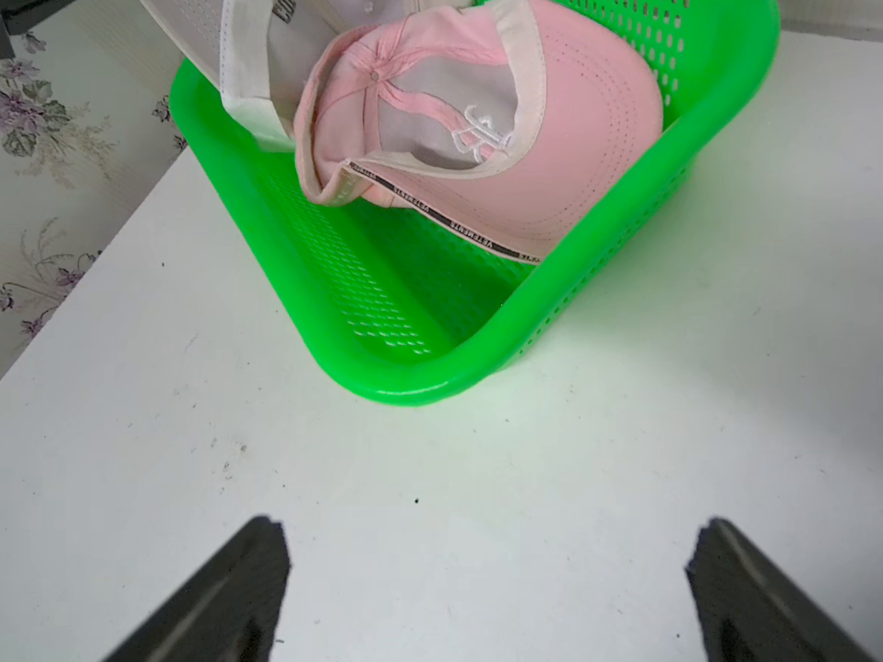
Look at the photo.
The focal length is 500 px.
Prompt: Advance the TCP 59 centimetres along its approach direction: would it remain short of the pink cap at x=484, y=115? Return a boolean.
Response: False

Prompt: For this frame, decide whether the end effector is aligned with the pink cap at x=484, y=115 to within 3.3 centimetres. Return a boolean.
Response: True

